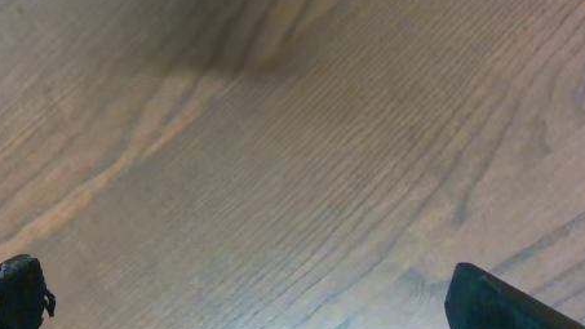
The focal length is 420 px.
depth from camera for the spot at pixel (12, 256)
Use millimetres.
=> Roughly 306 mm from the viewpoint.
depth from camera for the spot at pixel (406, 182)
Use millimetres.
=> Roughly 307 mm from the viewpoint.
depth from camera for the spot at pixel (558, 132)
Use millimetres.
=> Roughly 309 mm from the viewpoint.
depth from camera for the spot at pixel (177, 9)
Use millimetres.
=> Roughly 323 mm from the viewpoint.
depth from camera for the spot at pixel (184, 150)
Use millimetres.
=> Roughly 312 mm from the viewpoint.
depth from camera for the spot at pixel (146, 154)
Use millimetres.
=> Roughly 312 mm from the viewpoint.
